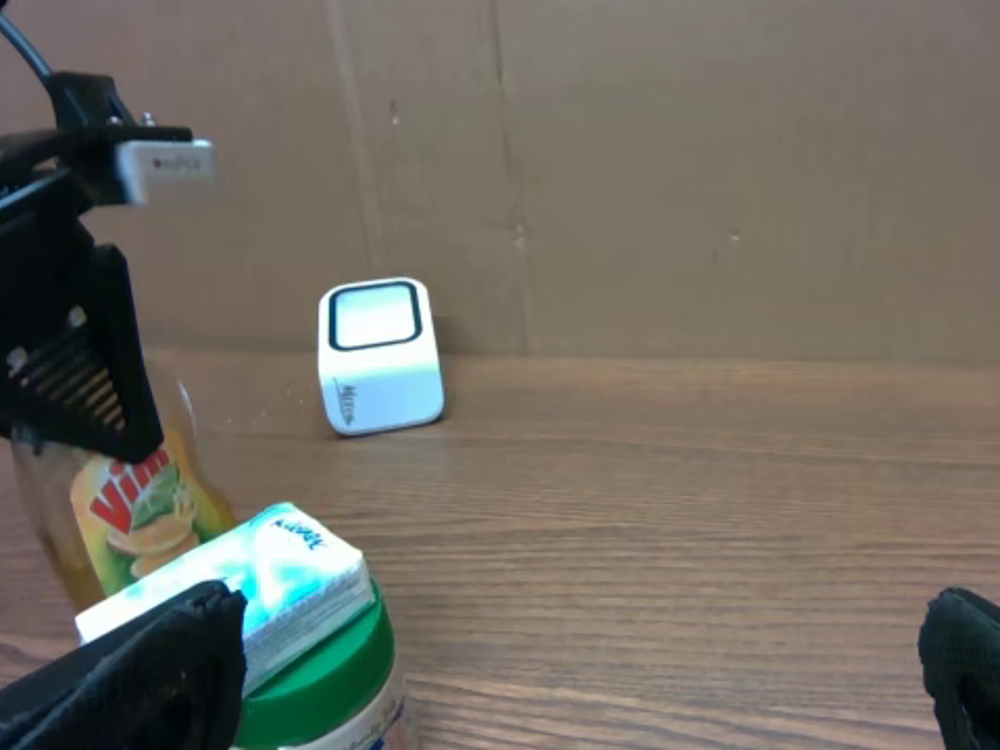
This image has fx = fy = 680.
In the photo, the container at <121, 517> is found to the left of the gripper.
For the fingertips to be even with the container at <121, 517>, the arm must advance five inches.
